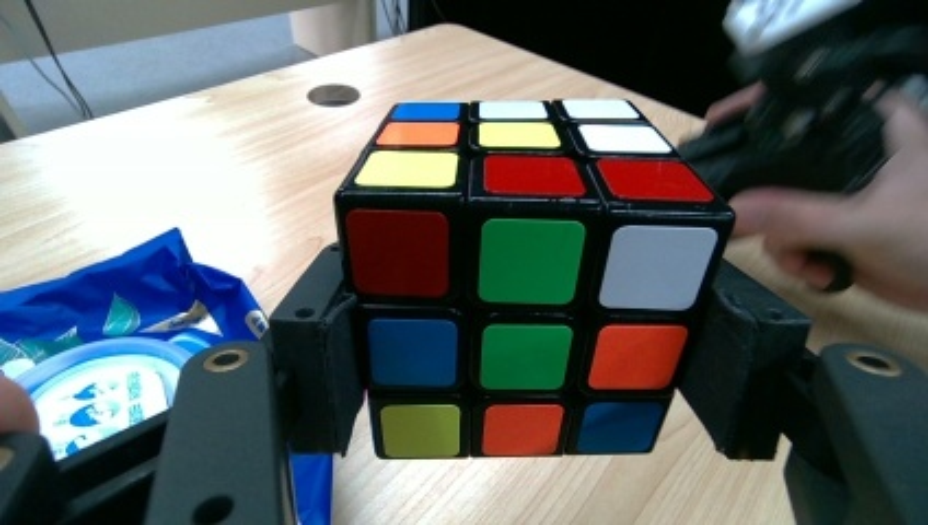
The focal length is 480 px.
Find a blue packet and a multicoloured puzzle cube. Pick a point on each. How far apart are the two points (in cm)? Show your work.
Blue packet: pixel (165, 313), depth ≈ 23.4 cm
Multicoloured puzzle cube: pixel (532, 224), depth ≈ 7.2 cm
Offset across the image ≈ 16.1 cm
Depth offset = 23.4 − 7.2 = 16.2 cm
Total distance = √(offset across the image² + depth offset²) = √(16.1² + 16.2²) = 22.8 cm
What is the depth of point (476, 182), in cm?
7.5
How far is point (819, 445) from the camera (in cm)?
6.4
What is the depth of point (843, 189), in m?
0.212
